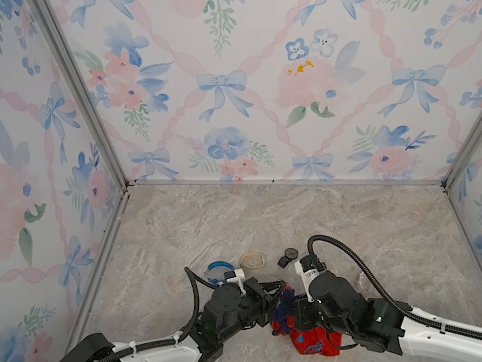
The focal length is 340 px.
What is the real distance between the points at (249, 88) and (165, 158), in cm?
40.0
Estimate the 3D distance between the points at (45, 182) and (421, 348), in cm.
90.5
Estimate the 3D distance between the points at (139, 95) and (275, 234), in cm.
58.5
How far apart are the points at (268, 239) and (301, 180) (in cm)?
30.2
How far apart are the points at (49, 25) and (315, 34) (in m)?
0.656
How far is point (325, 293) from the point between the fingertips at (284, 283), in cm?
24.7
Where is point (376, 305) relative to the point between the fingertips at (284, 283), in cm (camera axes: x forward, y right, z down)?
-22.7, 14.6, -0.5
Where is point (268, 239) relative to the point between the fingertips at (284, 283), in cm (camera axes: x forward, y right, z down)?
27.1, -3.6, -9.0
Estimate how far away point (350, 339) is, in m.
0.883
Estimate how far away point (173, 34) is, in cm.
89.1
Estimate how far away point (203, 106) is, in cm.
104.5
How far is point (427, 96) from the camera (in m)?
1.019
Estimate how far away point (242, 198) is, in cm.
118.8
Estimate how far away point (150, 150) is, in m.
1.167
